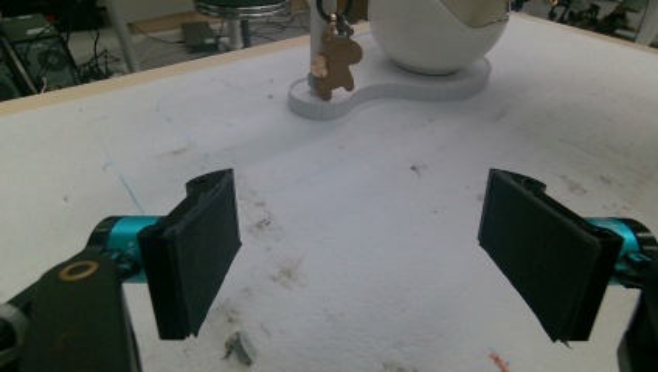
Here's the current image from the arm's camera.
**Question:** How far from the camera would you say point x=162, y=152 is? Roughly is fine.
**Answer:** 249 mm

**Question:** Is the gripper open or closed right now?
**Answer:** Open, nothing between the jaws

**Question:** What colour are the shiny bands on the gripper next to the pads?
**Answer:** They're a metallic teal blue.

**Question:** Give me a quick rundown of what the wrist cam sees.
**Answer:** Two black gripper pads sit either side of a white, scuffed work surface with dark smudges and a few coloured marks. At the far side there's a pale wavy-edged base with a post, a hanging brown figure-shaped charm and a rounded white vessel. Past the table edge you can make out a stool and some cables and equipment on the floor.

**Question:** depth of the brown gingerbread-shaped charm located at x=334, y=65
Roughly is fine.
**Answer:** 270 mm

